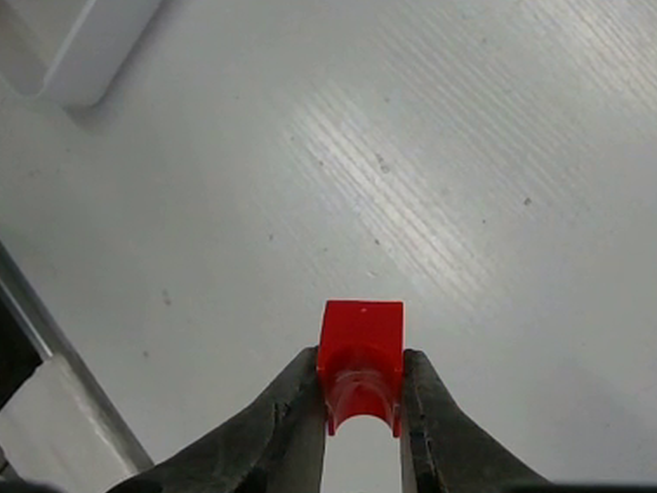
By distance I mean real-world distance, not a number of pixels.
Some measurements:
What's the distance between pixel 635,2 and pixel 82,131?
I get 32.6 centimetres.
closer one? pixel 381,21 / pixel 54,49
Pixel 381,21 sits closer.
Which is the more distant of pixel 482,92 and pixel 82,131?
I think pixel 82,131.
